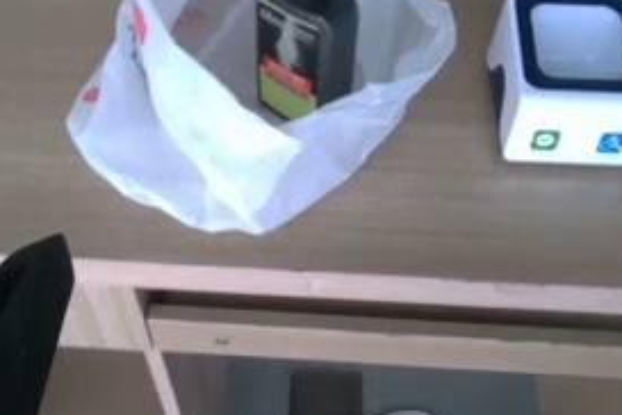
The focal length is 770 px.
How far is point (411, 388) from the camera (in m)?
1.18
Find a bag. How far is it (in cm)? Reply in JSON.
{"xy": [226, 167], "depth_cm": 42.3}
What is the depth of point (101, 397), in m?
1.03
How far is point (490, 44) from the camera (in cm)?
58.2
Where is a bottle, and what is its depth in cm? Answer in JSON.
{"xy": [306, 10], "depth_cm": 44.4}
